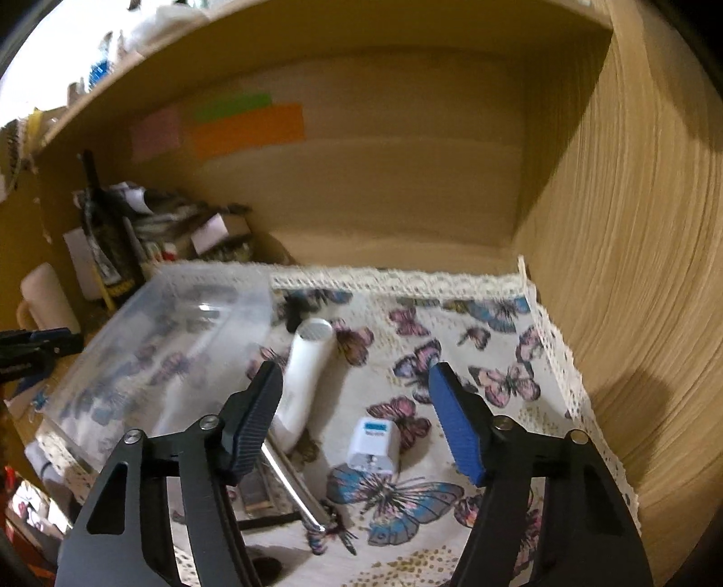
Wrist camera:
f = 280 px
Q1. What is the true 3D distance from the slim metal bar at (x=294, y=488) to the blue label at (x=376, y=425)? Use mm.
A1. 72 mm

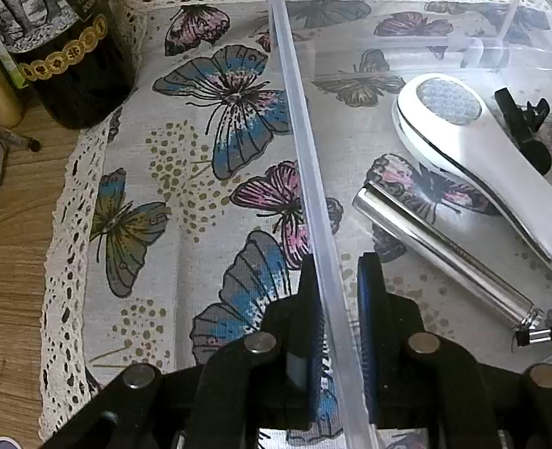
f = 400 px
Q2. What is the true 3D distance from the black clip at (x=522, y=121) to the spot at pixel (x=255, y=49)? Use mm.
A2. 171 mm

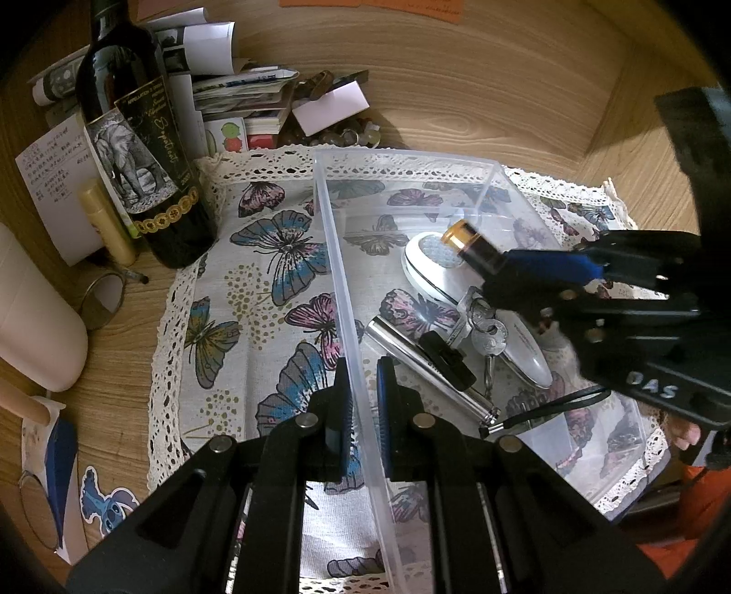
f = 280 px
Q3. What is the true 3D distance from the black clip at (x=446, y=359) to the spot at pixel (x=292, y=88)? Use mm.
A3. 256 mm

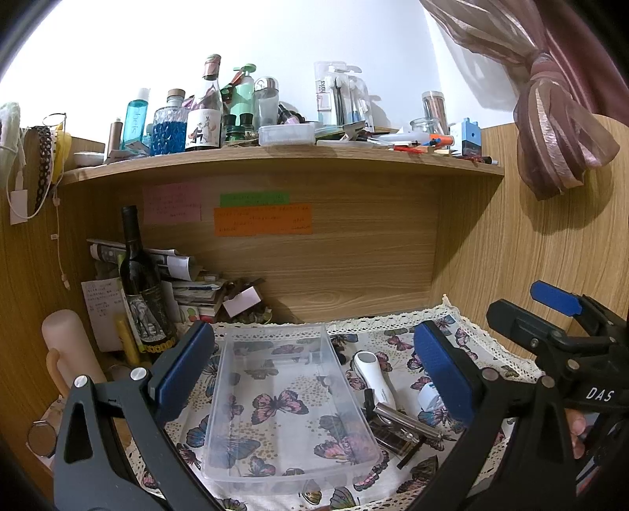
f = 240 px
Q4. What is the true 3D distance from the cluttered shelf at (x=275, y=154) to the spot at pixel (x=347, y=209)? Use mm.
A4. 276 mm

